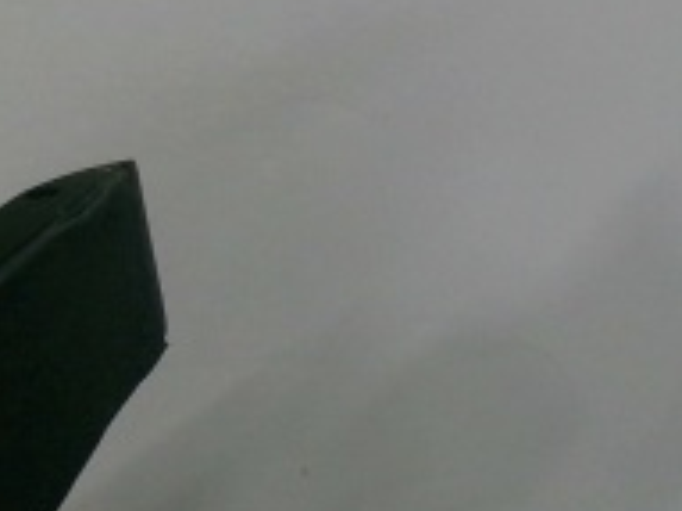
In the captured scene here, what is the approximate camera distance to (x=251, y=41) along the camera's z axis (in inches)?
6.37

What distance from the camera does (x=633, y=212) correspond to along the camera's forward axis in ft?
0.467

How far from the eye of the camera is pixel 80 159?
0.151 m

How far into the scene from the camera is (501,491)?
0.123m

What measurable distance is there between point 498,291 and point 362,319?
25 millimetres

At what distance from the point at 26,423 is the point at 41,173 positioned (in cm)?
8.3

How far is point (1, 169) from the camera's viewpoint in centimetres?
15.0

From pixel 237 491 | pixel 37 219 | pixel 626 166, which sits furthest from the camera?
pixel 626 166

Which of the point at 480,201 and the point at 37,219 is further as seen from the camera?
the point at 480,201

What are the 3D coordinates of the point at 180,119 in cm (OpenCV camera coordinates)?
(-3.0, -2.6, 15.4)

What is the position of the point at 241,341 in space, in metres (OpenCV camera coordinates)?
(-0.016, 0.014, 0.135)

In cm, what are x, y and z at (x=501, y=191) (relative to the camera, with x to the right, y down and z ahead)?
(3.1, -1.2, 14.5)

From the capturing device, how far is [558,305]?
135mm

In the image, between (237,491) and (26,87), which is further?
(26,87)

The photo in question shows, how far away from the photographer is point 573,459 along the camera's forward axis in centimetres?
12.4

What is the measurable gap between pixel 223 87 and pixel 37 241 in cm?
8.5

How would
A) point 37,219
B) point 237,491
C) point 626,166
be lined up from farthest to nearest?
point 626,166 > point 237,491 > point 37,219

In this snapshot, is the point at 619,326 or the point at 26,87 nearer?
the point at 619,326

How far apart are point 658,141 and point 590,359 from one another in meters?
0.050

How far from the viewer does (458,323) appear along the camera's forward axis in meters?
0.135

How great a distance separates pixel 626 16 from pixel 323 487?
11.8 cm

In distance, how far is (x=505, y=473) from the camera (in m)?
0.124

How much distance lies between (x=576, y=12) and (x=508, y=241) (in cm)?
6.0
